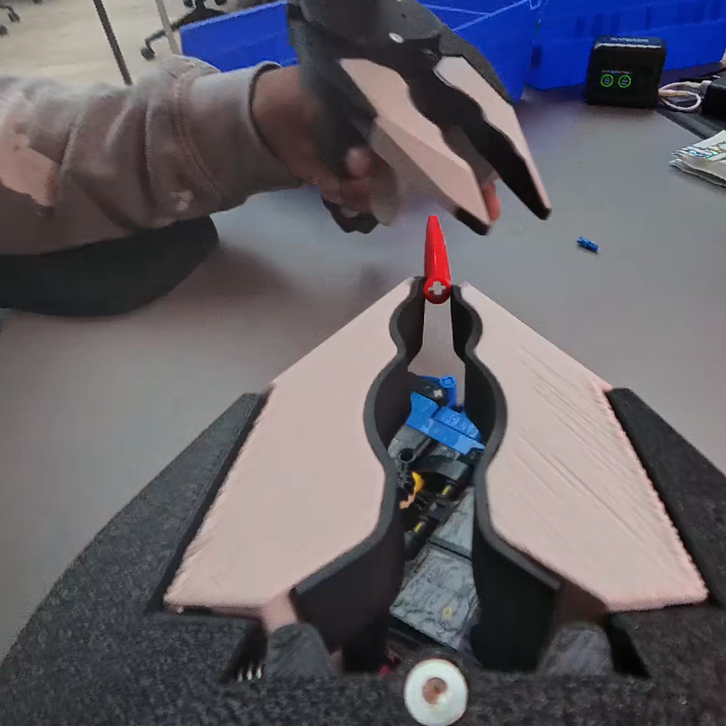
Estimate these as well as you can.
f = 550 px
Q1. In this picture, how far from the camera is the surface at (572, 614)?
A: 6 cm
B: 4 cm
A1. A

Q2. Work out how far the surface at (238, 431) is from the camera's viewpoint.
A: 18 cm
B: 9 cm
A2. B

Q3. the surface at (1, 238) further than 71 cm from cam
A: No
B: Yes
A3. A

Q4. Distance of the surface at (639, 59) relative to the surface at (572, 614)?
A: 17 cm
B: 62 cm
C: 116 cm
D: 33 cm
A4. B

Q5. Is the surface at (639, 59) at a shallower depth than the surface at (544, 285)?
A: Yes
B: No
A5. B

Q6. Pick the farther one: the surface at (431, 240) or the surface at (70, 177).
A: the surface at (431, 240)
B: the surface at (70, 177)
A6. B

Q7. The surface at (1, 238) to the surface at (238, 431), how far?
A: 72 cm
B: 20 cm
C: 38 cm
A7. C

